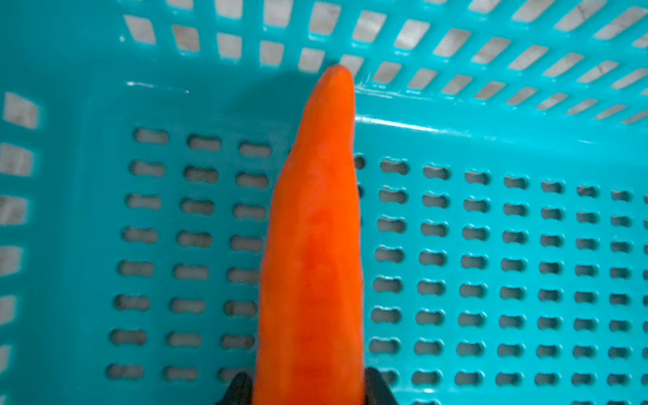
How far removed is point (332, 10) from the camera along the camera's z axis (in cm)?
9.7

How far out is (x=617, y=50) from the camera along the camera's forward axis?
4.10 inches

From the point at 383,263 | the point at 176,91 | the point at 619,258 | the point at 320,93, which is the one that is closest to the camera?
the point at 320,93

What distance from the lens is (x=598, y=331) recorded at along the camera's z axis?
0.146 meters

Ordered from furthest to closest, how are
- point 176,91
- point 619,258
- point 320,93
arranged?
1. point 619,258
2. point 176,91
3. point 320,93

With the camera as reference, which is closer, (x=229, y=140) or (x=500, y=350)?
(x=229, y=140)

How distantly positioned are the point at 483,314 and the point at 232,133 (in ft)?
0.378

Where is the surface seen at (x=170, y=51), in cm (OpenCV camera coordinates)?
(-4.8, -4.4, 10.1)

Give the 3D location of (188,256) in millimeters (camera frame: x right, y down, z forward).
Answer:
(-48, 18, 114)

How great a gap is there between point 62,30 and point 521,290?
0.573ft

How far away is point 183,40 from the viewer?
10.6 centimetres

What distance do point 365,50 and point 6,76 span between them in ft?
0.308

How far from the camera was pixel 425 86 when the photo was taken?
0.123 meters

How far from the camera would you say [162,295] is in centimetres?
11.3

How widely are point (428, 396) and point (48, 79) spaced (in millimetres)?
157

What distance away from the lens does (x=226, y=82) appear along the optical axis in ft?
0.366

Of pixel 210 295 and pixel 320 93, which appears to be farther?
pixel 210 295

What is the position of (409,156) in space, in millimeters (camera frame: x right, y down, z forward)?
(32, -16, 129)

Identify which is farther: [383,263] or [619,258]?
[619,258]

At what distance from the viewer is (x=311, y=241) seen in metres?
0.076

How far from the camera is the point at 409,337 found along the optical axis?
130 mm

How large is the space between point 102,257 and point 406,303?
10.9 centimetres

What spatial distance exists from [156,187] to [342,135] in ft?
0.220
